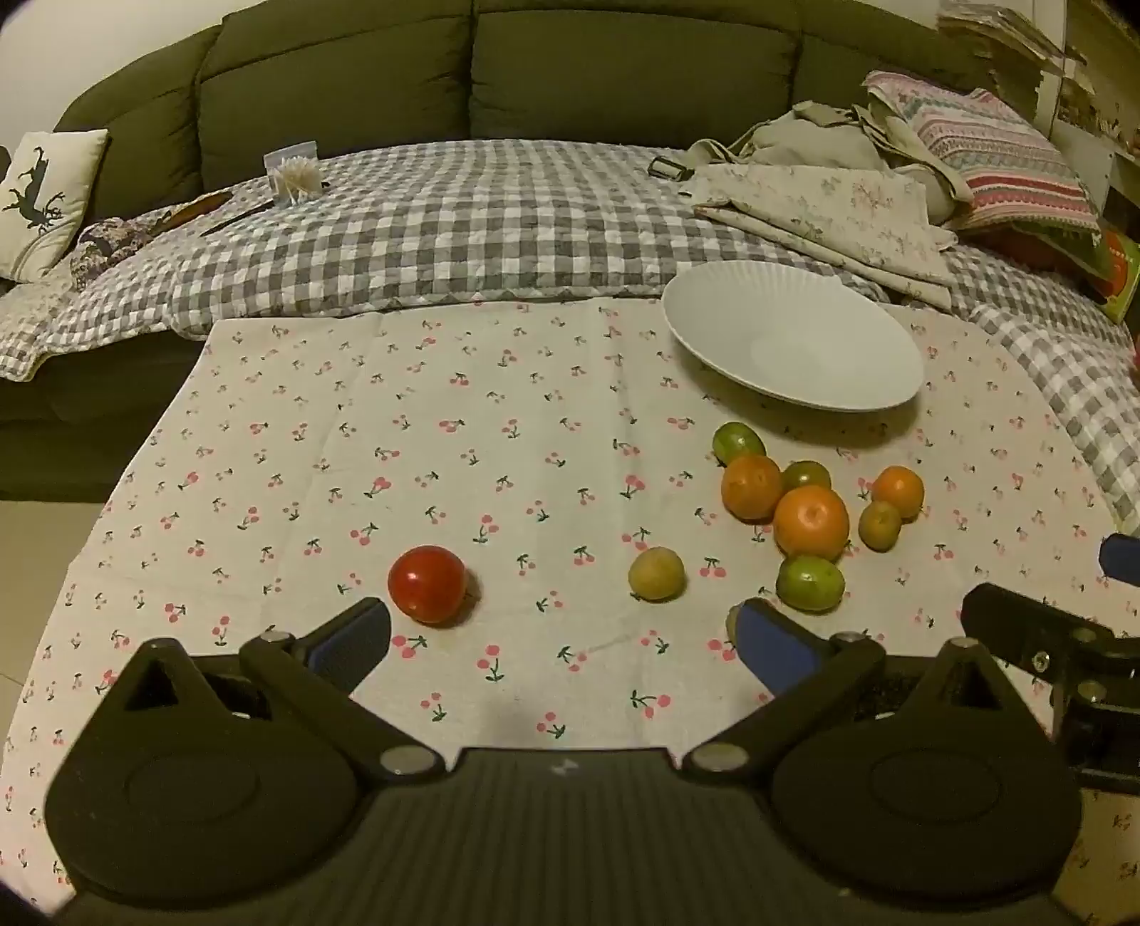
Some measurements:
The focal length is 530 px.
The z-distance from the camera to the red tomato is 23.8 cm.
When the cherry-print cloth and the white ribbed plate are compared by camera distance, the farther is the white ribbed plate.
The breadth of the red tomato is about 3.7 cm.
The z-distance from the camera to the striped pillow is 47.6 cm.
